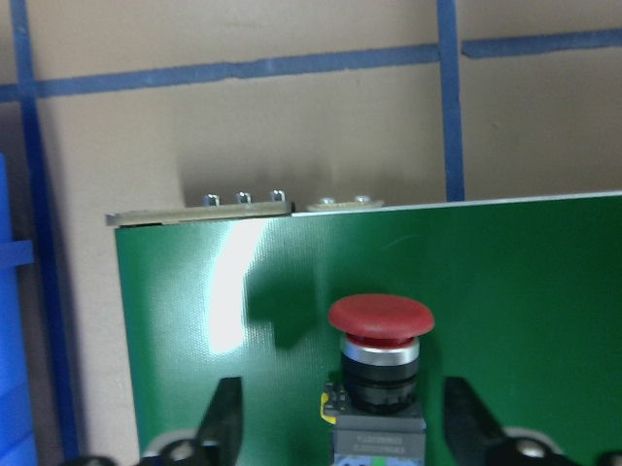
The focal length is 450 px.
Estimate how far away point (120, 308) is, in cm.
27.0
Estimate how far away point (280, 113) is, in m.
0.255
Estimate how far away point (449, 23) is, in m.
0.246
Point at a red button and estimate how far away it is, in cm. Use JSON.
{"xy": [390, 317], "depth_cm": 17.5}
